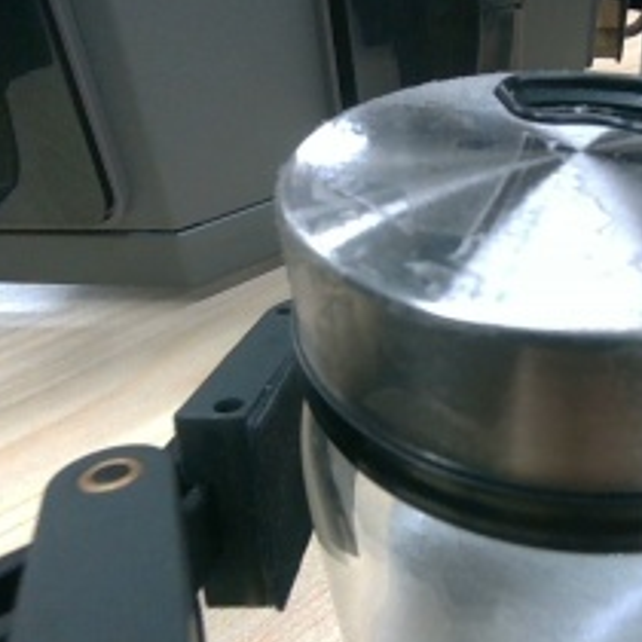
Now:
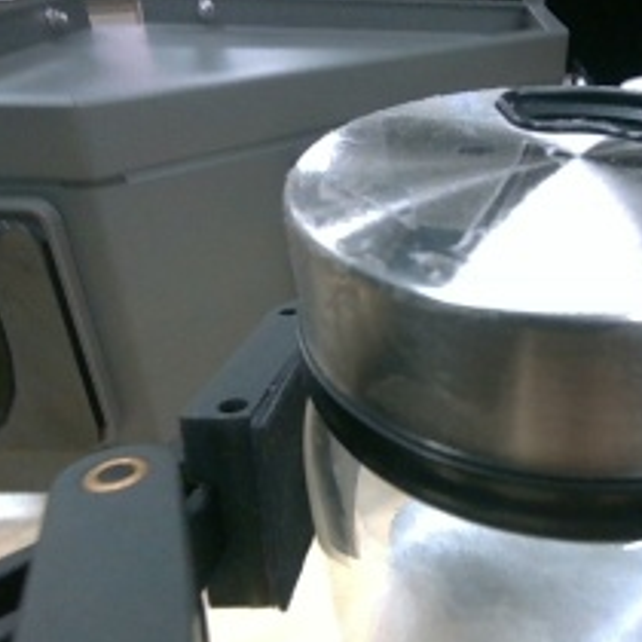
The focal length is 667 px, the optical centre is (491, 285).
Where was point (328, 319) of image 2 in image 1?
on the gripper
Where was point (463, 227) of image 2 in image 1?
moved
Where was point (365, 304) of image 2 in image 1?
on the gripper
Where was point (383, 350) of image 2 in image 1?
on the gripper
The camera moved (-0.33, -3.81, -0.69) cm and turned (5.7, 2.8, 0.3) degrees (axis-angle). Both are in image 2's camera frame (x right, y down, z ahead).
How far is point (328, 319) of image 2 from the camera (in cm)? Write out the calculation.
Match in image 1: it moves with the camera, so can't triangulate
Depth by eye ≈ 6.5 cm
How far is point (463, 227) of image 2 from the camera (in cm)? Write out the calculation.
Match in image 1: it moved, so can't triangulate
Depth by eye ≈ 6.5 cm
